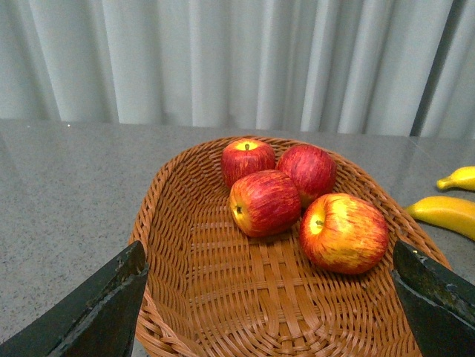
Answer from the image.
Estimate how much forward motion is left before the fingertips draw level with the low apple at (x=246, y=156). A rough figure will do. 23 cm
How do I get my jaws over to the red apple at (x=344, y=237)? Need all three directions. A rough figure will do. right: 7 cm, down: 9 cm, forward: 10 cm
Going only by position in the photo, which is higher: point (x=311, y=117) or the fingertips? point (x=311, y=117)
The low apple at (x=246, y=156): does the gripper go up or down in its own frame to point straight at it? down
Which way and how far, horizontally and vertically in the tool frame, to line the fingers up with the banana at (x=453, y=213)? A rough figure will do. right: 24 cm, down: 14 cm
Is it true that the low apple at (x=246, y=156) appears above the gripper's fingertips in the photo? yes
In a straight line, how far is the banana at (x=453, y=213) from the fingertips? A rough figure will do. 34 cm
